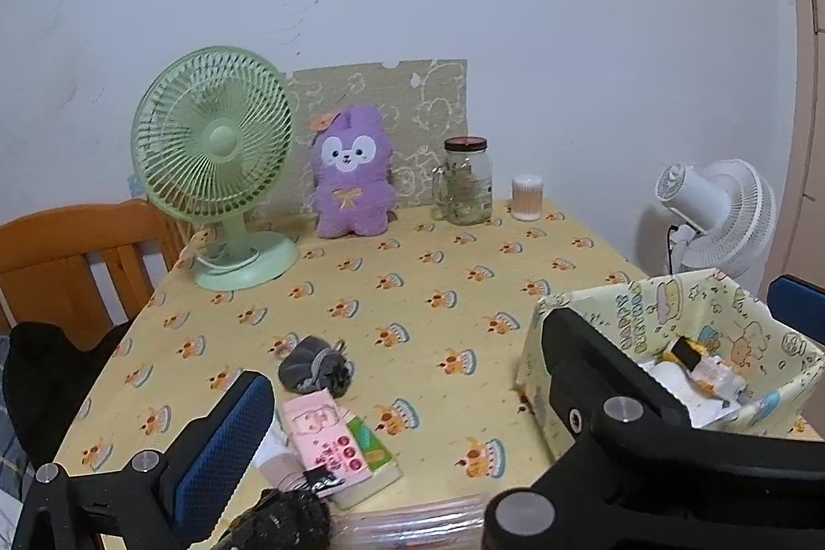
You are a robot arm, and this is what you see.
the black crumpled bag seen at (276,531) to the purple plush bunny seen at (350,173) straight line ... 531mm
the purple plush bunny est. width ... 126mm
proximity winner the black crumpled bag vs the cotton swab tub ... the black crumpled bag
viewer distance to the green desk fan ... 411mm
